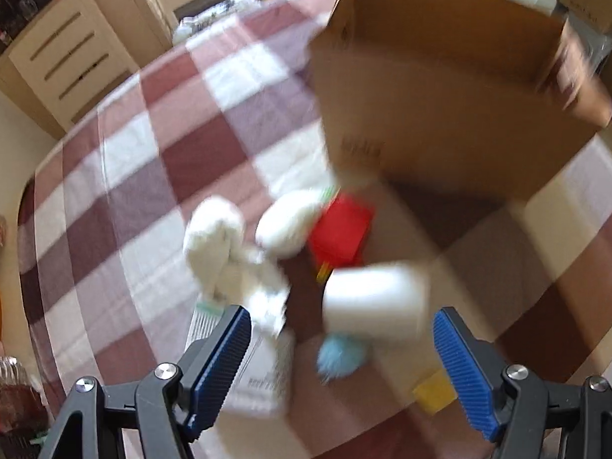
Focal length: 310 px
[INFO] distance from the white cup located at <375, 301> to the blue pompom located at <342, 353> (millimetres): 57
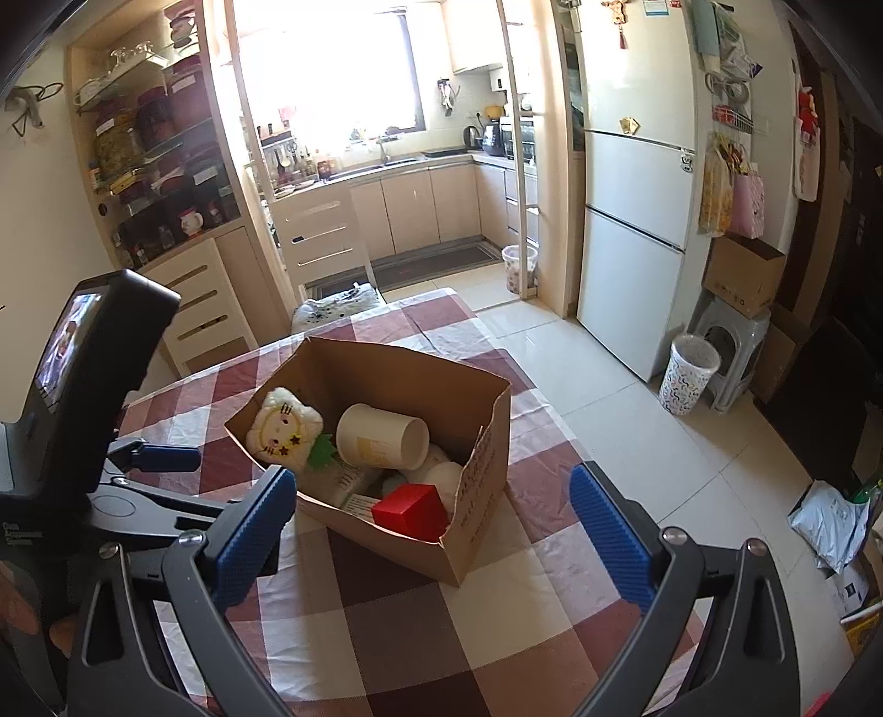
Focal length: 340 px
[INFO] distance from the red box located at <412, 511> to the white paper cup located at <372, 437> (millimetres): 94
